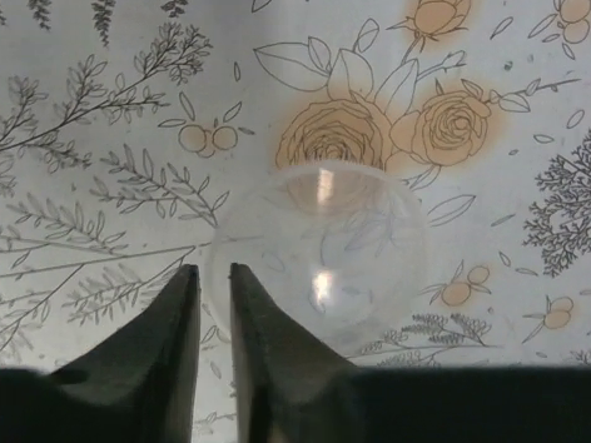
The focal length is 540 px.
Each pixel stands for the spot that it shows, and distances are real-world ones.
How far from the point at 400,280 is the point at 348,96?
0.246 ft

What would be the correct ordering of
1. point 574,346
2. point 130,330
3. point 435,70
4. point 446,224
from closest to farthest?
1. point 130,330
2. point 435,70
3. point 446,224
4. point 574,346

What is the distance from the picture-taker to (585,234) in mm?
223

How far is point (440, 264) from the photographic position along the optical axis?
21.5 cm

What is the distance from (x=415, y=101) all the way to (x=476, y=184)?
40mm

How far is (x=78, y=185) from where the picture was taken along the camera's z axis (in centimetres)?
17.2

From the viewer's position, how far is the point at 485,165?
0.202 metres

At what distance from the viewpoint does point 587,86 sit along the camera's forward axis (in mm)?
198

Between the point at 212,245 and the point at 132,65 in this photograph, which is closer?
the point at 132,65

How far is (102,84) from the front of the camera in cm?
16.1

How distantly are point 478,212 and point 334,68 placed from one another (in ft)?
0.256

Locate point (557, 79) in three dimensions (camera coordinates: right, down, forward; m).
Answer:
(0.087, -0.048, 0.195)

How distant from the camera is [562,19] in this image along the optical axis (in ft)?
0.612

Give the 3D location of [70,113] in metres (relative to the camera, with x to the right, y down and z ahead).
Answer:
(-0.071, -0.034, 0.163)

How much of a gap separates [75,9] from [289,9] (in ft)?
0.212

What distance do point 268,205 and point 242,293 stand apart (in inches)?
2.93

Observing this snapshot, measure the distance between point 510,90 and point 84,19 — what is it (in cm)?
14.1

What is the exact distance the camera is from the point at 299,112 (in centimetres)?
17.9

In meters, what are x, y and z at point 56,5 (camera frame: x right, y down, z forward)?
(-0.070, -0.064, 0.150)

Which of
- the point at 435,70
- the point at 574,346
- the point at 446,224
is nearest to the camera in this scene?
the point at 435,70

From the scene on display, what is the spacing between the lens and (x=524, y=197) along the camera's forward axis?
21.1cm

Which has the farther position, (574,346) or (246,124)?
(574,346)

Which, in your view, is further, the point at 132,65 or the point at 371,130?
the point at 371,130
